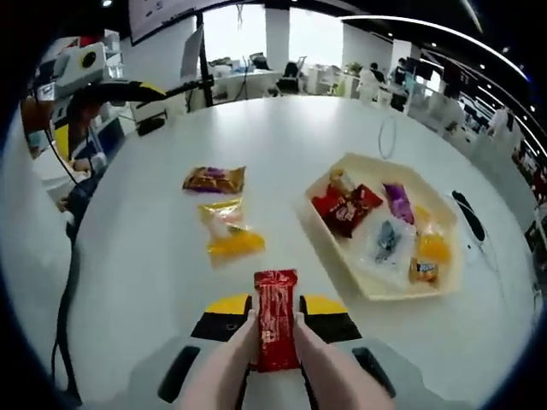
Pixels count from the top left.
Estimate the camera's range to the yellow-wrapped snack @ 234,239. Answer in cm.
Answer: 16.1 centimetres.
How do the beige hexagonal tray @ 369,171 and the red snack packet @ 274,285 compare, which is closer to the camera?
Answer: Going with the red snack packet.
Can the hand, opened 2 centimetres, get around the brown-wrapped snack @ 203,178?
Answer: no
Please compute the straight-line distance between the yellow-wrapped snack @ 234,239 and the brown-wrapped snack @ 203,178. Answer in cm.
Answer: Roughly 10.2 centimetres in a straight line.
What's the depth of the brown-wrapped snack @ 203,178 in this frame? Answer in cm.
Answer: 21.5 centimetres or so.
